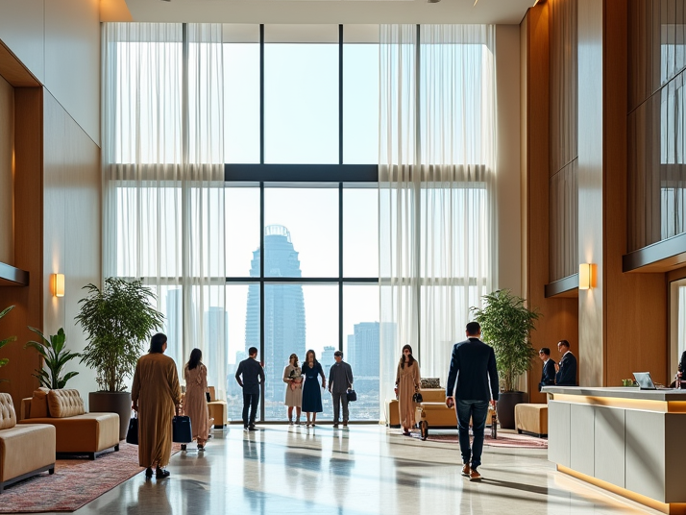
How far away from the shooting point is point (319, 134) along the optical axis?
772 inches

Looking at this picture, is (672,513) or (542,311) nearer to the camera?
(672,513)

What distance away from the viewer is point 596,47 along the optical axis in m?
14.4

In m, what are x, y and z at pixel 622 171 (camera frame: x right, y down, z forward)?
(4.17, -1.29, 13.90)

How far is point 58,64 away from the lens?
1564 centimetres

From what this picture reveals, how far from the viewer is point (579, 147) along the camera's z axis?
601 inches

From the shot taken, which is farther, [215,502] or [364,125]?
[364,125]

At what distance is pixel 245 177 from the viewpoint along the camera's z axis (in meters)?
19.3

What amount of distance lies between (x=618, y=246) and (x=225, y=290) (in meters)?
8.50

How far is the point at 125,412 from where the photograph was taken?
589 inches

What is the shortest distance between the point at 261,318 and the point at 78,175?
4895mm

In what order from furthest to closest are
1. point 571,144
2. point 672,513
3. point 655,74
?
point 571,144 → point 655,74 → point 672,513

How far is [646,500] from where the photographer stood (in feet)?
24.1

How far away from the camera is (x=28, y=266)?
14406 millimetres

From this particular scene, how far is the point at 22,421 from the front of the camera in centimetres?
1196

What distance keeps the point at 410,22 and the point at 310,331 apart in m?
6.73

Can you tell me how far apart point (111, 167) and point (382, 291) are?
6.25 metres

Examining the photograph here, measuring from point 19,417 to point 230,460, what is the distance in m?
4.08

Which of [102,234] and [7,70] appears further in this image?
[102,234]

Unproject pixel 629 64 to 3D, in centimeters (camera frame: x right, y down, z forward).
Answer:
(430, -289, 1395)

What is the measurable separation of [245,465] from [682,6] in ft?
25.8

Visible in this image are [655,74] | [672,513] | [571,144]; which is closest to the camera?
[672,513]

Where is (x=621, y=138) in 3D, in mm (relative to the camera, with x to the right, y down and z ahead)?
(4166, -1779, 13935)
